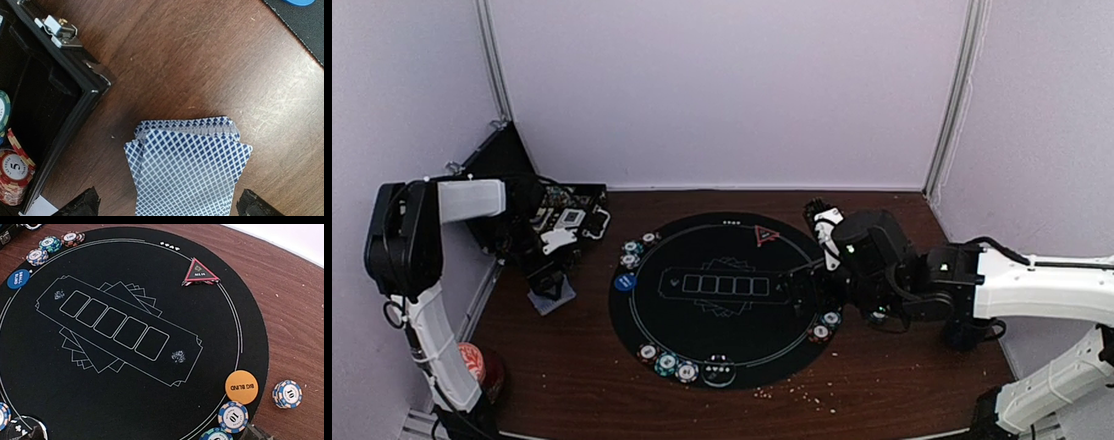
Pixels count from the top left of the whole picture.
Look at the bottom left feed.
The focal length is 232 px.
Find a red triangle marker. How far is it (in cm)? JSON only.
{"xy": [200, 273], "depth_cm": 38.3}
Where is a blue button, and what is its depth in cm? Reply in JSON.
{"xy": [20, 278], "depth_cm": 39.5}
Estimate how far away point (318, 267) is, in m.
0.42
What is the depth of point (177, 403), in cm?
28.0
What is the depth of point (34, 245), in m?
0.46
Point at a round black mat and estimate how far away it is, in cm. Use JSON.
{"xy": [125, 384], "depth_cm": 29.4}
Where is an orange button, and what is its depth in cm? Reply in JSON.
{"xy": [240, 386], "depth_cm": 28.4}
